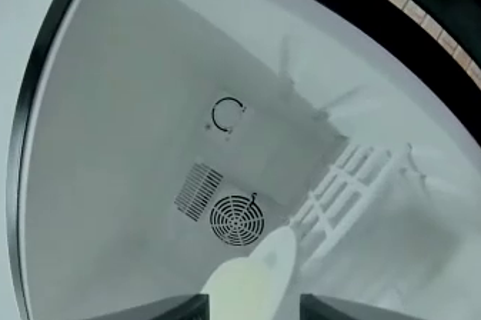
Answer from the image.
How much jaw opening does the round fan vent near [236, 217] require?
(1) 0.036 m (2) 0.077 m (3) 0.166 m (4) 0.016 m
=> (2) 0.077 m
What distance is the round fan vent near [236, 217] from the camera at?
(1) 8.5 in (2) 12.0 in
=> (2) 12.0 in
